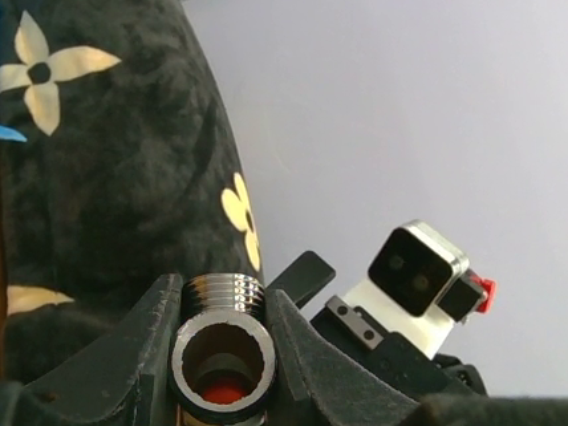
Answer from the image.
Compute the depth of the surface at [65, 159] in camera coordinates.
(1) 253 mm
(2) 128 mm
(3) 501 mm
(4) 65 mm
(3)
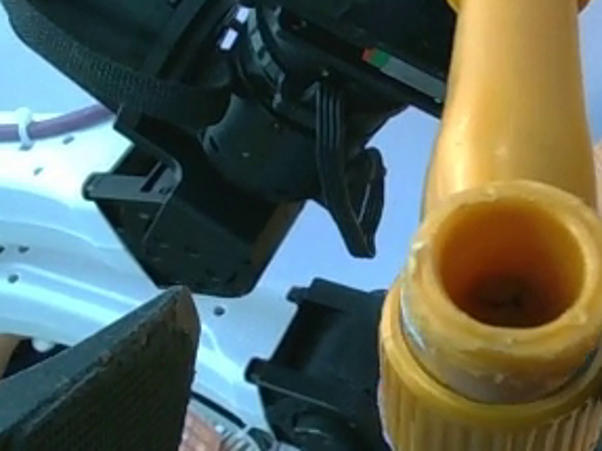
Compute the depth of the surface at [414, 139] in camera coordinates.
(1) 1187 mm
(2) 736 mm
(2)
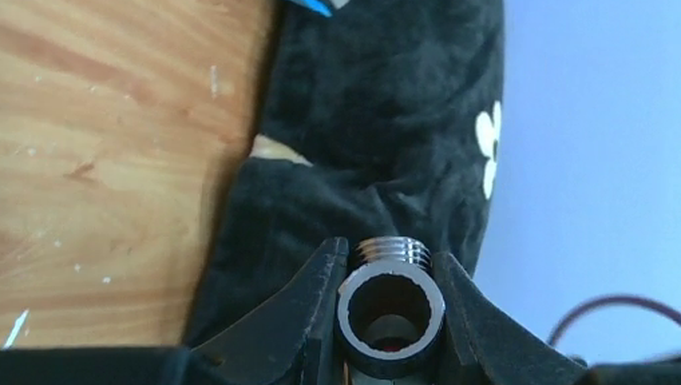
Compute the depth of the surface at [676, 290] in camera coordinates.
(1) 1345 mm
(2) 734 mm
(2)
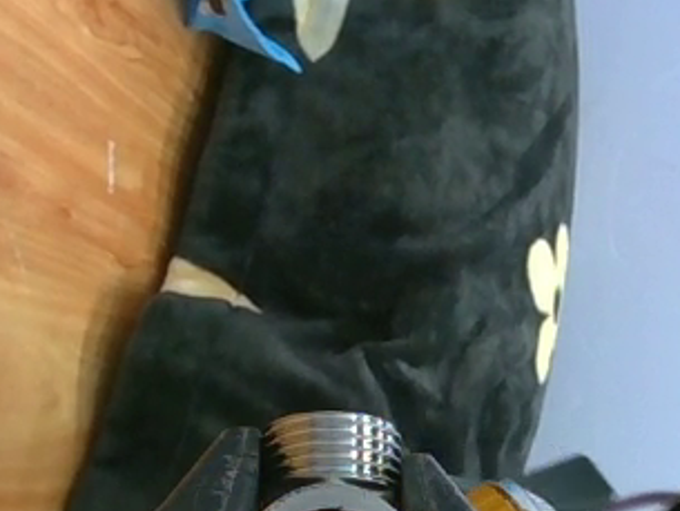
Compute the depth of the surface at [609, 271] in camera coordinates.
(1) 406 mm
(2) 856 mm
(2)
